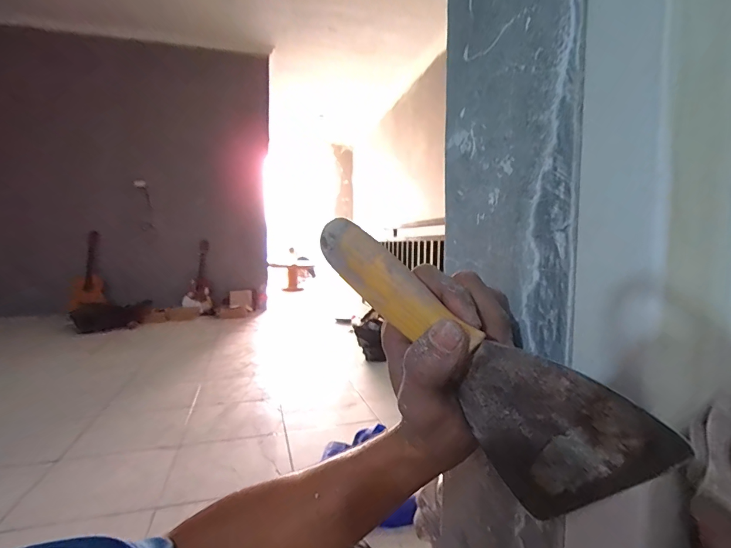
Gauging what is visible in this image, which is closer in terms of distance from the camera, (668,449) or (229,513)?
(668,449)

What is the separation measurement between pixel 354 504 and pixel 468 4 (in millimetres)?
334

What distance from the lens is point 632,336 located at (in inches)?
6.14

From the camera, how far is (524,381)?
0.174 metres

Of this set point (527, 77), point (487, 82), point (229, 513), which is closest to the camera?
point (527, 77)

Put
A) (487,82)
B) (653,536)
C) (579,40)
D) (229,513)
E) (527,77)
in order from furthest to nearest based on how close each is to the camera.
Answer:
(229,513), (487,82), (527,77), (579,40), (653,536)

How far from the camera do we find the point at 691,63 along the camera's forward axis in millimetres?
141

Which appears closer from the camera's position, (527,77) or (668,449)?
(668,449)

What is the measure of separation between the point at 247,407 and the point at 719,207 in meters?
2.082

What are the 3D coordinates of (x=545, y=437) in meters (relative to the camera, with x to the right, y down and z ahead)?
(0.078, 0.071, 0.177)

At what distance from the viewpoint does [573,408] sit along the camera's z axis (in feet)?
0.529

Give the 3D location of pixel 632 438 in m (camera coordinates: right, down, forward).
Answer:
(0.097, 0.060, 0.148)

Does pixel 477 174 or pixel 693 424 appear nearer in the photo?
pixel 693 424

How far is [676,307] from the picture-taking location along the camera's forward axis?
14.7 centimetres

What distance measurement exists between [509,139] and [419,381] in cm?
14.8

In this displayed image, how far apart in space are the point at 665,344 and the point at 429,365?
0.089m

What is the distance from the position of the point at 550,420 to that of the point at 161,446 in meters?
1.810

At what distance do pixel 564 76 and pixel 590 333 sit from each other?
4.70 inches

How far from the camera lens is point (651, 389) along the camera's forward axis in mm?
153

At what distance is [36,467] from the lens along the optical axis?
1.502m

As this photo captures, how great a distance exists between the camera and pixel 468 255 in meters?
0.279

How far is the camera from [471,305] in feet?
0.666

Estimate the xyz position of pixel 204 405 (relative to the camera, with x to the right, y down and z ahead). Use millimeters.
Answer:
(-824, 674, 2082)
